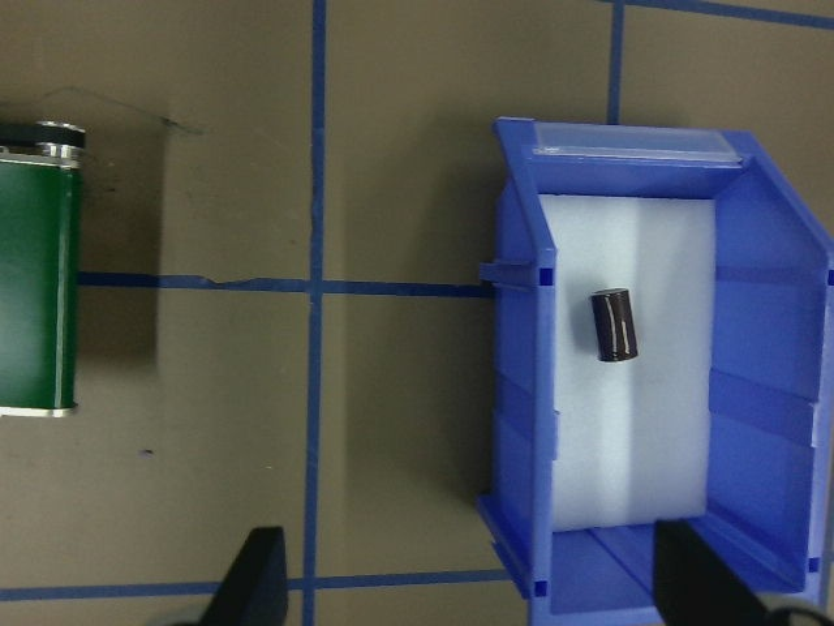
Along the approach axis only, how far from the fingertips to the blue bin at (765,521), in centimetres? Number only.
27.3
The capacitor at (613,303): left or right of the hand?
right
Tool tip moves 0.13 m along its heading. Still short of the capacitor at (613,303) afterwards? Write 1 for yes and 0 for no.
1
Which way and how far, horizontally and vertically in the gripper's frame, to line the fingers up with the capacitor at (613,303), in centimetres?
right: 13.2 and up: 3.8
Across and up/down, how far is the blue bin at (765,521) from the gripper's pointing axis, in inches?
right: 9.5 and down: 4.8
